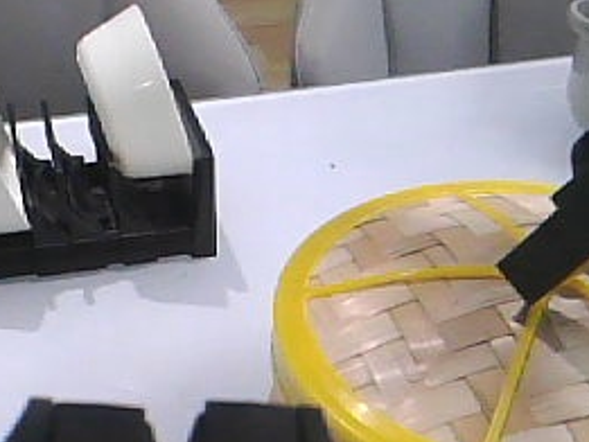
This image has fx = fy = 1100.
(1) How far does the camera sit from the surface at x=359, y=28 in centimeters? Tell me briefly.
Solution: Its depth is about 105.8 cm.
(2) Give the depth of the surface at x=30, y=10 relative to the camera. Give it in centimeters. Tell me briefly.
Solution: It's 99.5 cm away.
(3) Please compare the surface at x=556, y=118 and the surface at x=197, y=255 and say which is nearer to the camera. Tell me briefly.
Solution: The surface at x=197, y=255 is the nearer one.
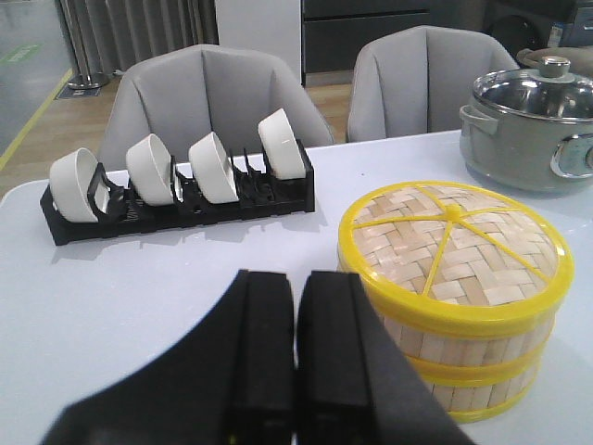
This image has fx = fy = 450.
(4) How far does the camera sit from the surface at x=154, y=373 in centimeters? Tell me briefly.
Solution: Its depth is about 7.1 cm.
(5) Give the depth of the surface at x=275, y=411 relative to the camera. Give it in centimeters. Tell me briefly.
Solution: It's 6.9 cm away.
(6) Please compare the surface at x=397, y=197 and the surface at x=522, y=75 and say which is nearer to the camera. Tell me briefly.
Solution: The surface at x=397, y=197 is the nearer one.
